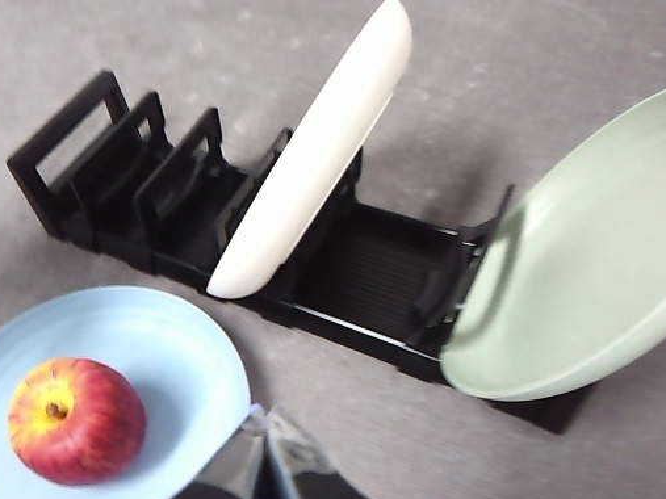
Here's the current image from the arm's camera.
Query: The apple at column 79, row 420 or the plate at column 171, row 361, which one's closer? Return JSON.
Result: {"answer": "apple"}
Query: To grasp the apple at column 79, row 420, what opening width is needed? In millimetres, please. No need to be exact. Return JSON.
Result: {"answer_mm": 73}
Query: Taking depth into account, what's the distance between the apple at column 79, row 420 and the plate at column 171, row 361? In millimetres, please. No need to be exact. Return JSON.
Result: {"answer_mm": 100}
